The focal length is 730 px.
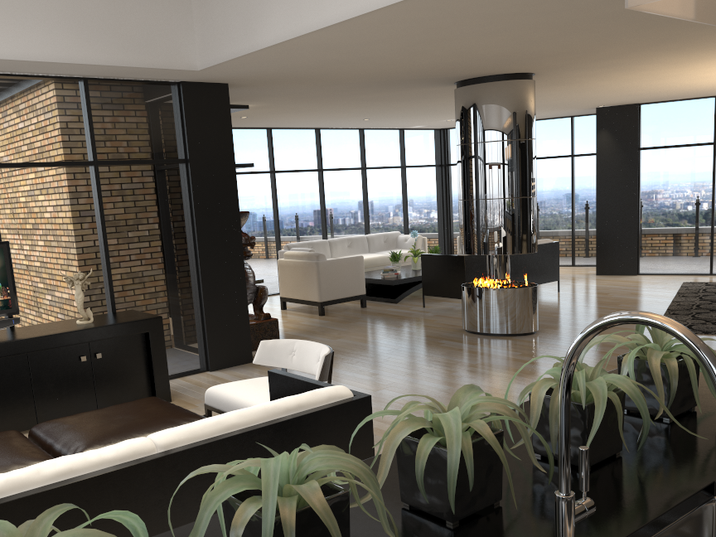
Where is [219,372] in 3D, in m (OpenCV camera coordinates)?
(-1.35, 1.01, 7.09)

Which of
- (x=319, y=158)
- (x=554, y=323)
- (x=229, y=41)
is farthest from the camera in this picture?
(x=319, y=158)

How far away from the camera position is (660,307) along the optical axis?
359 inches

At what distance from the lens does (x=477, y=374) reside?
644cm

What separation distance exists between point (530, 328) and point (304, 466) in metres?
7.03

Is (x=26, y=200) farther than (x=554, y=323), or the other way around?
(x=554, y=323)

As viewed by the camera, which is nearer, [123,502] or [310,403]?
[123,502]

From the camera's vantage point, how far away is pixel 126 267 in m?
6.66

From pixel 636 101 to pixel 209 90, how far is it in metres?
7.26

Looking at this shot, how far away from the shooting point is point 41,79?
6162 mm

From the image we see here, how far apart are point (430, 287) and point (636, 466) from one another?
849cm

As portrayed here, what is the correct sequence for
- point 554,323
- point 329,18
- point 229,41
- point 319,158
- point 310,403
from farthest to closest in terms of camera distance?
1. point 319,158
2. point 554,323
3. point 229,41
4. point 329,18
5. point 310,403

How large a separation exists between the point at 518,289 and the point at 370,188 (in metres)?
6.22

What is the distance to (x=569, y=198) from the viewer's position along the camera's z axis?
1369 centimetres

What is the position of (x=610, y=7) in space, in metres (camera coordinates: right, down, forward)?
(1.64, -1.69, 4.89)

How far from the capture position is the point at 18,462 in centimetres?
353

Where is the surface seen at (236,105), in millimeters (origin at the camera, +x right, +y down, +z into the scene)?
(-1434, -1913, 8830)

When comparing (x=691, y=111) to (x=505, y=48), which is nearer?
(x=505, y=48)

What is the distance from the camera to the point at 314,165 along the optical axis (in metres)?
12.8

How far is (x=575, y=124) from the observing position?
44.3 ft

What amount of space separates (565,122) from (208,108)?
27.7ft

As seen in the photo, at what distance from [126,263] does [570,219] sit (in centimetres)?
934

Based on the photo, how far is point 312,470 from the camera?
1141mm
